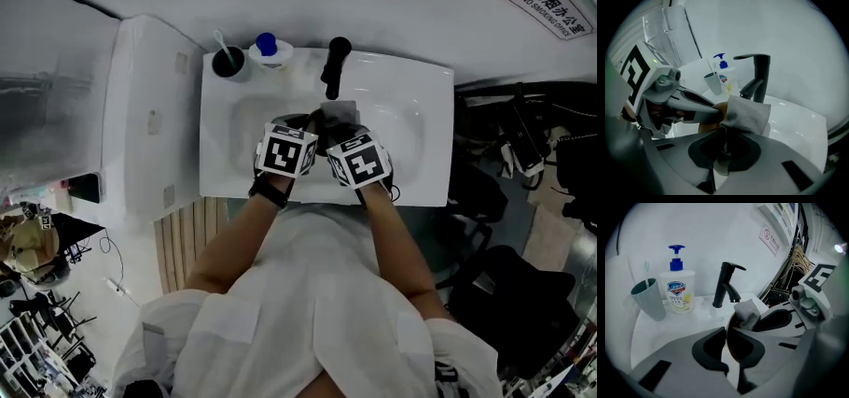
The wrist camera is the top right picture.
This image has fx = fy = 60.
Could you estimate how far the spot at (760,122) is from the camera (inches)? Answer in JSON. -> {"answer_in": 3.4}
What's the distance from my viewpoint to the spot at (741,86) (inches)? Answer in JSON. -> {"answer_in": 13.1}
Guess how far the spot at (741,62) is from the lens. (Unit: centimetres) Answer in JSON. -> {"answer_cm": 24.8}
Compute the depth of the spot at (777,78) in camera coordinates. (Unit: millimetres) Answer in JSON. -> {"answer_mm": 178}
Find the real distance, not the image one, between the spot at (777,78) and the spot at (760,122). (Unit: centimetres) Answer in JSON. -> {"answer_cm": 20.9}
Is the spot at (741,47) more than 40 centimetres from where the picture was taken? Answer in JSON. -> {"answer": false}
